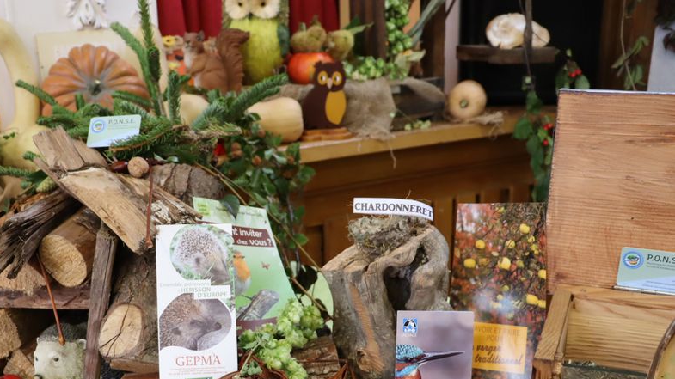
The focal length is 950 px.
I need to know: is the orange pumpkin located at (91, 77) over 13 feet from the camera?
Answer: no
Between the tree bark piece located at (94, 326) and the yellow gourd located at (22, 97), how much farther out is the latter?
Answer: The yellow gourd located at (22, 97) sits 2.7 feet further back.
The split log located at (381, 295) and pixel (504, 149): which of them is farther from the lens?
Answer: Pixel (504, 149) is deeper.
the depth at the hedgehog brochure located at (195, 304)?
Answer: It's roughly 4.1 feet from the lens.
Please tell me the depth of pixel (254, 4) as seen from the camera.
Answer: Looks like 7.4 feet.
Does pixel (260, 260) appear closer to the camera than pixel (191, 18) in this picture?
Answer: yes
